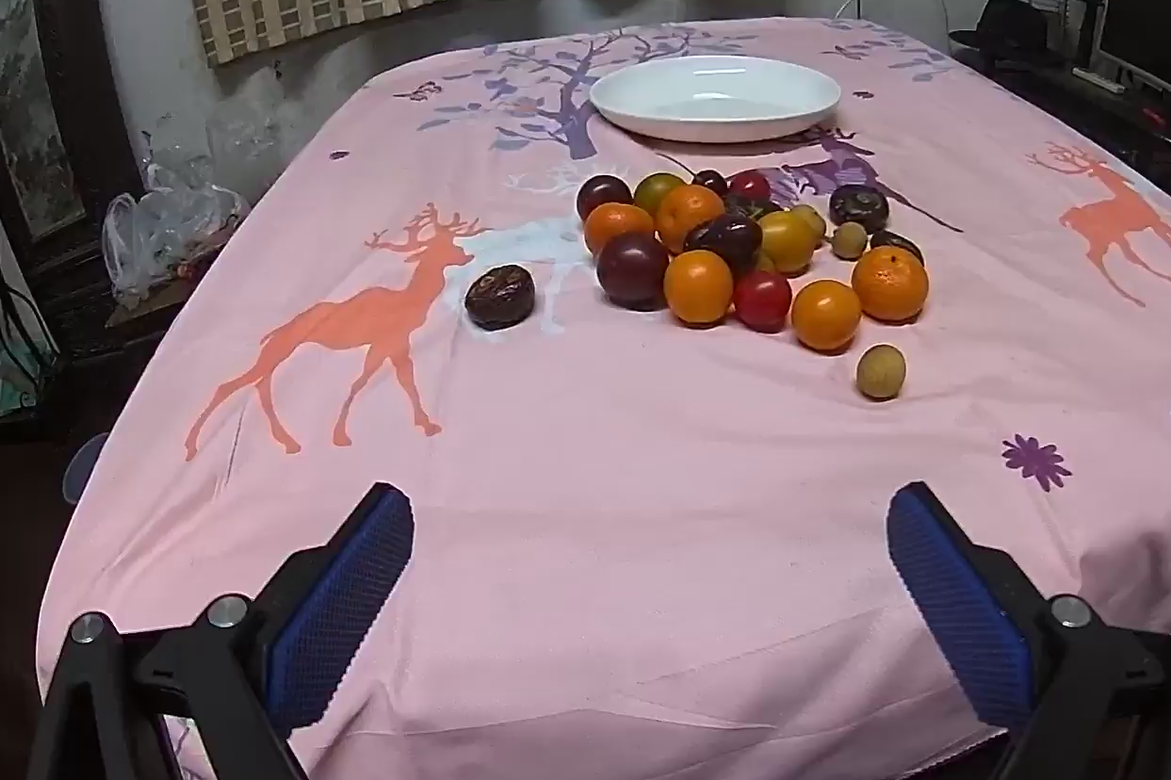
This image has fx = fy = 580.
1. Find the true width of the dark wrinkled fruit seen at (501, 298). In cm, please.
4.2 centimetres or so.
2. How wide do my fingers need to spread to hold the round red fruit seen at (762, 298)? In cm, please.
It measures about 3.1 centimetres.
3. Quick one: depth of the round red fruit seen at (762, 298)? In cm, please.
It's about 30.1 centimetres away.
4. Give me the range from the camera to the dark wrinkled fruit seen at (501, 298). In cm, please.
That's 32.1 centimetres.
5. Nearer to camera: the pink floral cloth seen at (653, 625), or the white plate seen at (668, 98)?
It's the pink floral cloth.
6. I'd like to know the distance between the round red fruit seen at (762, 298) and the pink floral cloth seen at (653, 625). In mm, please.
They're about 179 millimetres apart.
